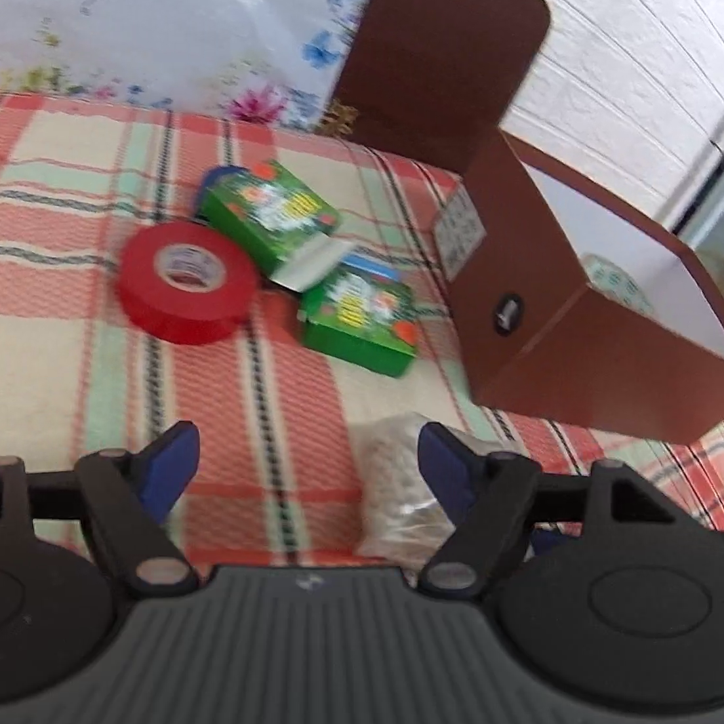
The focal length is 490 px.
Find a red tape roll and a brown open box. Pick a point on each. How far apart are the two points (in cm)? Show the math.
Red tape roll: pixel (187, 292), depth ≈ 22.1 cm
Brown open box: pixel (590, 301), depth ≈ 20.5 cm
Difference in the image plane ≈ 19.0 cm
Depth difference = 22.1 - 20.5 = 1.6 cm
Straight-line distance = sqrt(difference in the image plane^2 + depth difference^2) = sqrt(19.0^2 + 1.6^2) = 19.1 cm
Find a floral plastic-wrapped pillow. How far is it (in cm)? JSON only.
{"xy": [105, 0], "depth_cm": 30.7}
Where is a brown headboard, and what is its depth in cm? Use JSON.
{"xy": [446, 33], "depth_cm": 39.7}
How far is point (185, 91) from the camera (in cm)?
38.7
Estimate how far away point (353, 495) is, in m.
0.20
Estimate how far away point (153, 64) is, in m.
0.36
